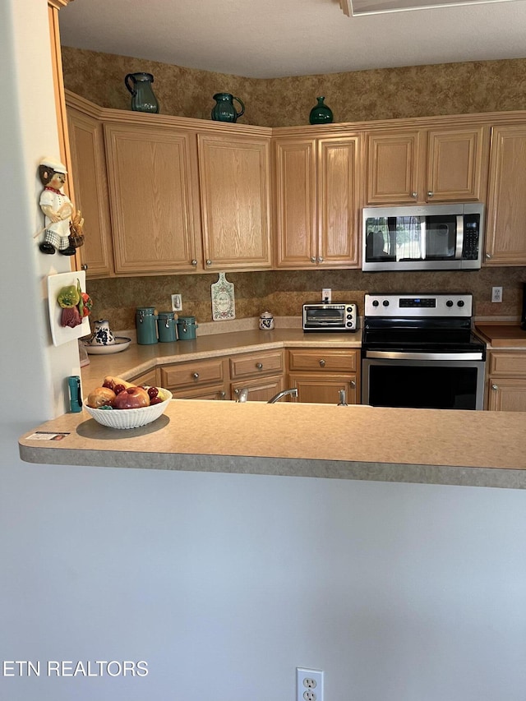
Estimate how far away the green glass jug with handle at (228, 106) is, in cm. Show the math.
Opposite edges: (211, 110), (245, 109)
Real size ≈ 21.4 cm
Apparent size = sqrt((245 - 211)^2 + (110 - 109)^2) = 34 px
Focal length ≈ 530 px
Distance from the camera = focal length * real size / apparent size = 530 * 21.4 / 34 = 333.6 cm
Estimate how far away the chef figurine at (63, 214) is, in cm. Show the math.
Opposite edges: (60, 163), (62, 255)
Real size ≈ 25.0 cm
Apparent size = sqrt((62 - 60)^2 + (255 - 163)^2) = 92 px
Distance from the camera = focal length * real size / apparent size = 530 * 25.0 / 92 = 144.0 cm
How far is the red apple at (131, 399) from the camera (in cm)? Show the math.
Opposite edges: (113, 402), (149, 399)
Real size ≈ 9.9 cm
Apparent size = sqrt((149 - 113)^2 + (402 - 399)^2) = 36 px
Distance from the camera = focal length * real size / apparent size = 530 * 9.9 / 36 = 145.8 cm
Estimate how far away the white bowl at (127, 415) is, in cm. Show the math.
Opposite edges: (86, 411), (172, 395)
Real size ≈ 23.5 cm
Apparent size = sqrt((172 - 86)^2 + (411 - 395)^2) = 87 px
Distance from the camera = focal length * real size / apparent size = 530 * 23.5 / 87 = 143.2 cm
